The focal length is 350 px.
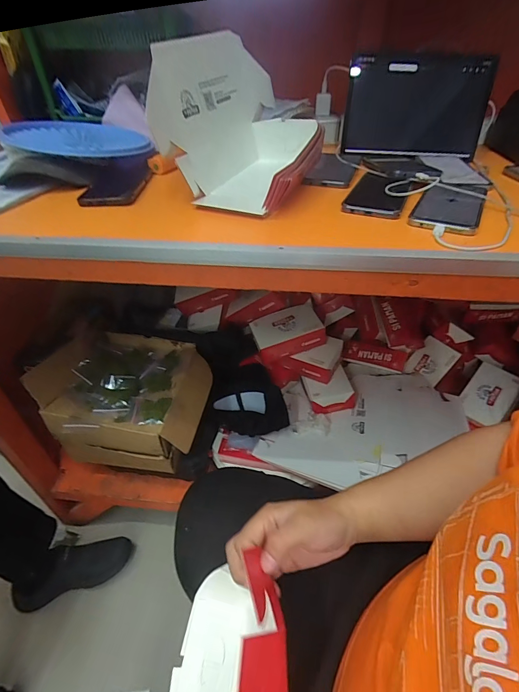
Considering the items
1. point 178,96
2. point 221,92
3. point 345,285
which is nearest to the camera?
point 345,285

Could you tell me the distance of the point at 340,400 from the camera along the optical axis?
0.889 m

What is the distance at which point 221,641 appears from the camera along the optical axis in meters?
0.394

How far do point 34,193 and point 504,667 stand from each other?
2.323ft

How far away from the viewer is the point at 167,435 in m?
0.688

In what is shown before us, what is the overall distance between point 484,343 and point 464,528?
102.0cm

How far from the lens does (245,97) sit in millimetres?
553

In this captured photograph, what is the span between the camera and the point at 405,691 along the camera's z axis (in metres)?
0.193

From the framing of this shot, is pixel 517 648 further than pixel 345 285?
No

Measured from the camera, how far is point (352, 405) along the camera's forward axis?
91.9 centimetres

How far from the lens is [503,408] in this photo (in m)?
0.950

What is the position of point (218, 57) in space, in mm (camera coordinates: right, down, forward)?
(-57, -404, 491)

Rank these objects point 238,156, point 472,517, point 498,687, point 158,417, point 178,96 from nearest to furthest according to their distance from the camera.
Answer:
point 498,687, point 472,517, point 178,96, point 238,156, point 158,417

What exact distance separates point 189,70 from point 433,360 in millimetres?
943

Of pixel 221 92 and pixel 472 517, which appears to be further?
pixel 221 92

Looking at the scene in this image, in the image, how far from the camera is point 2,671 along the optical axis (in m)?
0.728

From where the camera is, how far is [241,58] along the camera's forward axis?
0.522m

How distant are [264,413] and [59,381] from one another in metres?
0.465

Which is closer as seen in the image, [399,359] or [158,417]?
[158,417]

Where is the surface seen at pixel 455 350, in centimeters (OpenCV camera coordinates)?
(58.3, 1.5, 104.3)

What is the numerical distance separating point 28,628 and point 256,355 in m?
0.812

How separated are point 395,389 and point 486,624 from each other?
0.850 m

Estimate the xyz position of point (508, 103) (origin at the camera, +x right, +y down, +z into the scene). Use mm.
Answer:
(499, -486, 703)
